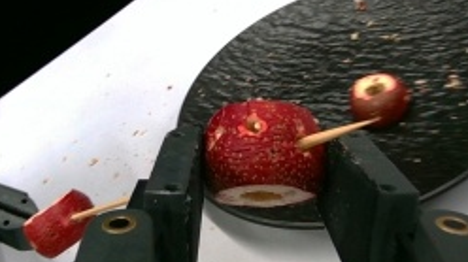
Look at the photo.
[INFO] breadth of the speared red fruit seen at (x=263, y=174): 26 mm
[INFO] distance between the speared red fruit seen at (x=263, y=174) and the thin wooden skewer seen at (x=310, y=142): 12 mm
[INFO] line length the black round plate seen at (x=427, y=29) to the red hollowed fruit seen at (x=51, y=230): 236 mm
